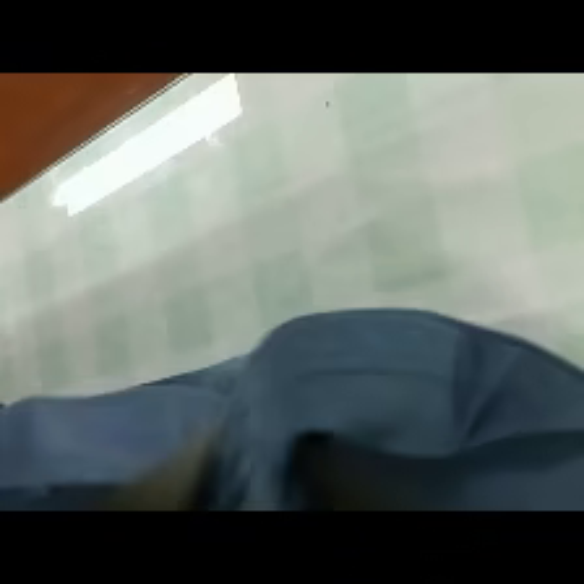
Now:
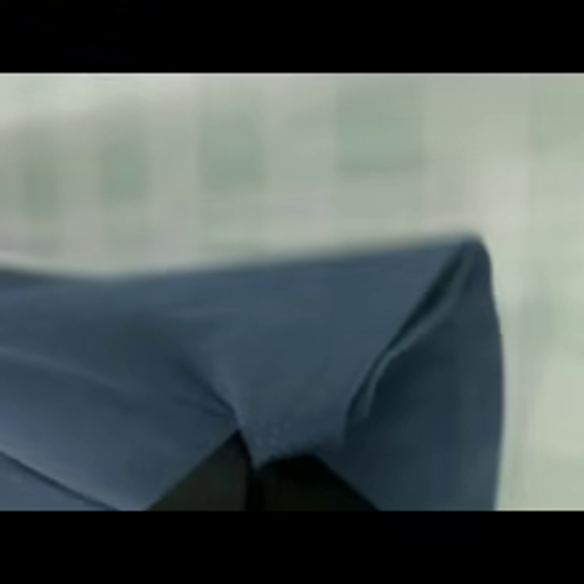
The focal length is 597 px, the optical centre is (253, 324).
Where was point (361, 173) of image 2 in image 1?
[421, 286]
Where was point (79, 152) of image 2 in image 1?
[166, 308]
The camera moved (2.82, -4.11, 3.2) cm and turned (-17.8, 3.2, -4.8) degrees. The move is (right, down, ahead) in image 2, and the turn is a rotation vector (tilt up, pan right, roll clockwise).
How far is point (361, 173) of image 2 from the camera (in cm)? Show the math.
Match in image 1: (421, 286)
Lens distortion: small
Without the rotation = (421, 286) rotated by (17.8, -3.2, 4.8) degrees = (406, 106)
Parallax in y = 106 - 173 = -67 px
Pixels from centre = 106 - 324 = -218 px
Depth = (focal length * move down - pixels from centre * move ahead) / parallax = (597 * (-4.11) - (-218) * 3.2) / (-67) = (-2453.67 - (-697.6)) / (-67) = -1756.07 / (-67) = 26.2 cm
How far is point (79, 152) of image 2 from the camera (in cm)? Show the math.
Match in image 1: (166, 308)
Lens distortion: small
Without the rotation = (166, 308) rotated by (17.8, -3.2, 4.8) degrees = (135, 104)
Parallax in x = 135 - 79 = 56 px
Pixels from centre = 135 - 253 = -118 px
Depth = (focal length * move right - pixels from centre * move ahead) / parallax = (597 * 2.82 - (-118) * 3.2) / 56 = (1683.54 - (-377.6)) / 56 = 2061.14 / 56 = 36.8 cm
